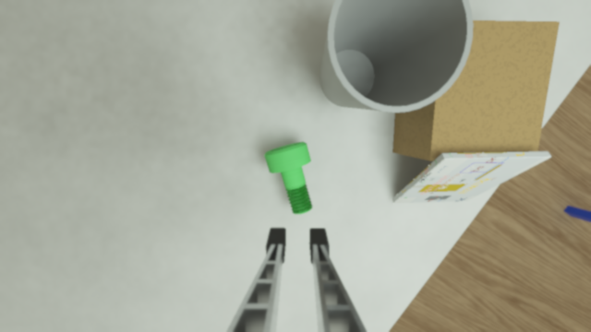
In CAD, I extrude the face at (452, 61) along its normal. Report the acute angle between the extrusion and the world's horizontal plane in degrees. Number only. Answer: 7
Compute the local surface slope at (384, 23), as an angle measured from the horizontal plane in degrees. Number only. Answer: 83
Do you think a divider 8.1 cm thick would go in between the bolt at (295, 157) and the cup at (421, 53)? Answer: no
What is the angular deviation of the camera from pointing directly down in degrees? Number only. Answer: 10
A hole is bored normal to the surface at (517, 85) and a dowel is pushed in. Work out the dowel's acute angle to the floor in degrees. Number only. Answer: 90
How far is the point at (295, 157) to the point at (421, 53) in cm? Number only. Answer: 10.9
